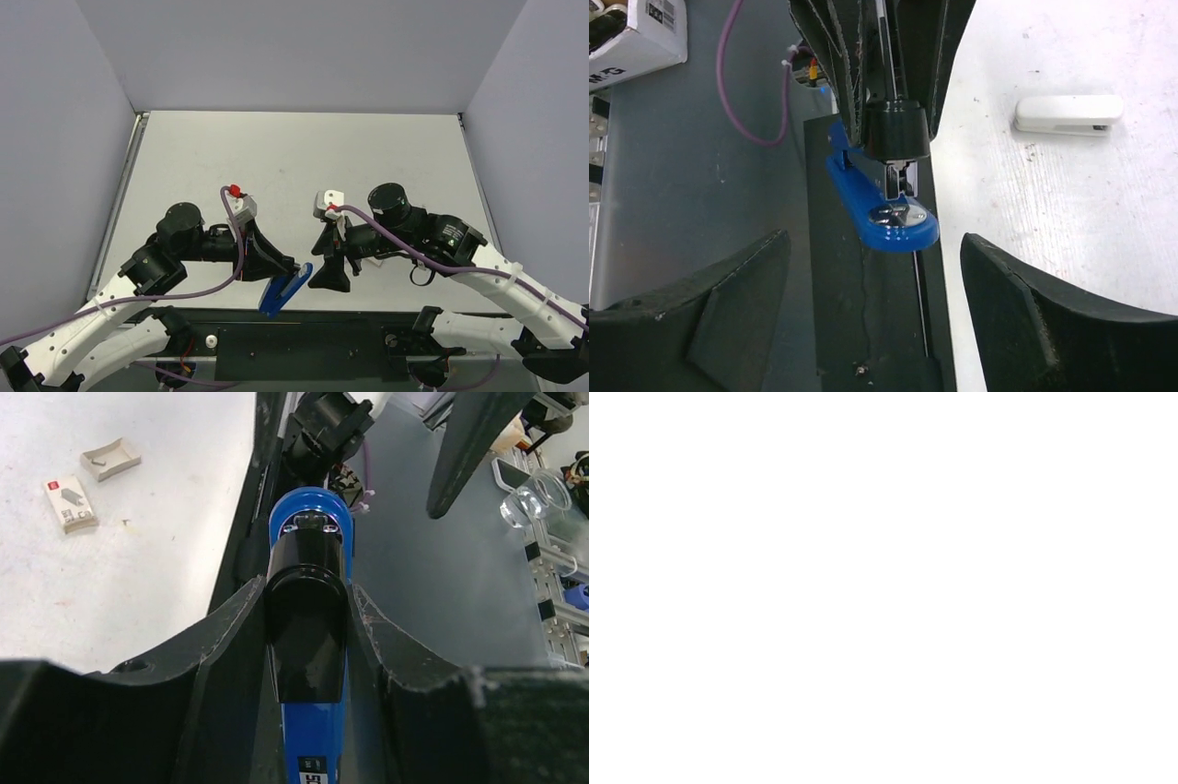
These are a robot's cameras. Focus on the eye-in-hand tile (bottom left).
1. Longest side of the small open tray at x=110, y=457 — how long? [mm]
around 52 mm
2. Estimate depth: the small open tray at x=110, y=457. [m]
That's 0.442 m.
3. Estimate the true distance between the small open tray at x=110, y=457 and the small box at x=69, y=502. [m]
Approximately 0.080 m.
